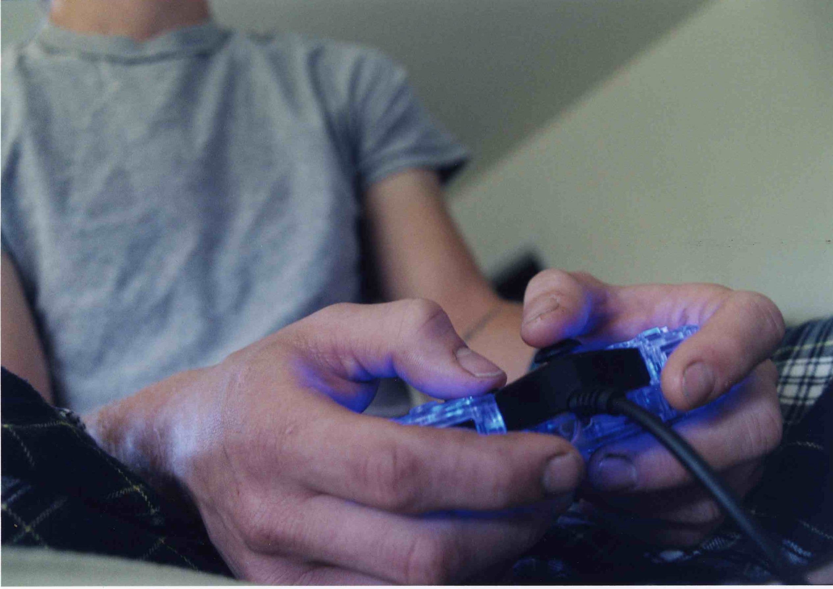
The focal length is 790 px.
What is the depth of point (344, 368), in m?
0.339
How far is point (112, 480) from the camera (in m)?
0.326
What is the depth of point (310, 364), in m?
0.337
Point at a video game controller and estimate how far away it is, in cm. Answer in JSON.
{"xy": [566, 382], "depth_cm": 32.3}
